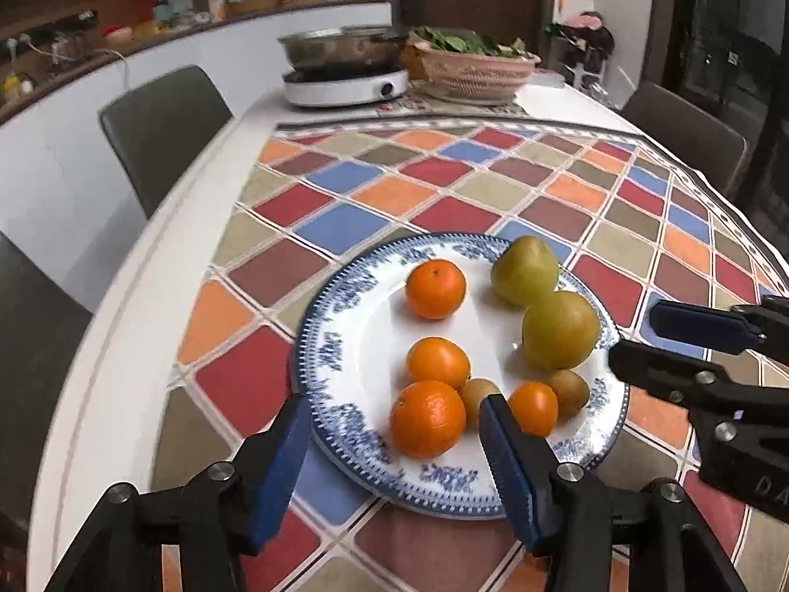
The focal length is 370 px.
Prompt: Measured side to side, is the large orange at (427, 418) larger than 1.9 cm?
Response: Yep.

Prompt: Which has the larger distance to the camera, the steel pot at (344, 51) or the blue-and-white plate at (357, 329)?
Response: The steel pot.

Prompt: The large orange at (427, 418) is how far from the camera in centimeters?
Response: 16.6 cm.

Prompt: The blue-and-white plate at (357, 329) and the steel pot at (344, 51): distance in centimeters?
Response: 53.6 cm.

